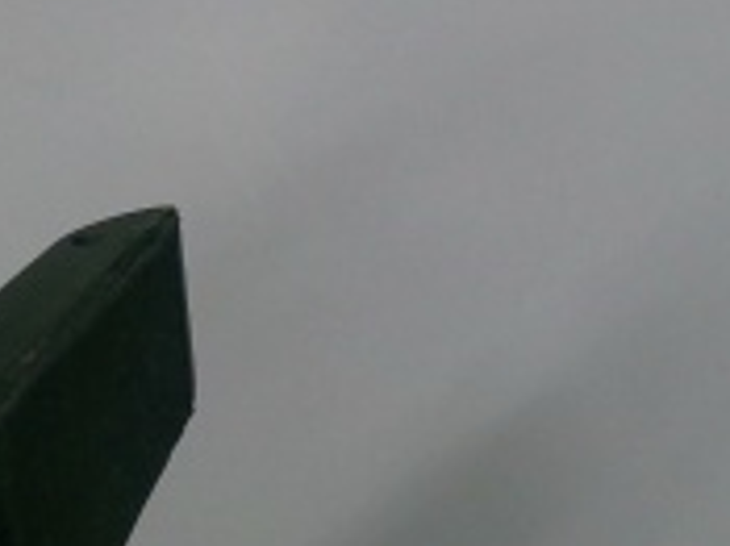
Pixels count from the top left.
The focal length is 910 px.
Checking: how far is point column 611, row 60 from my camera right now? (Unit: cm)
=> 19.7
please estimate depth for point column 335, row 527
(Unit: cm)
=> 15.2
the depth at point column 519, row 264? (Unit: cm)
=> 17.2
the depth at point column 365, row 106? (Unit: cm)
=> 19.9
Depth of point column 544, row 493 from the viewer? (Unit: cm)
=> 14.9
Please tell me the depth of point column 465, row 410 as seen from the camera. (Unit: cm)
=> 15.9
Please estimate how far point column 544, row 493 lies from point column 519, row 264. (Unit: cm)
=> 4.4
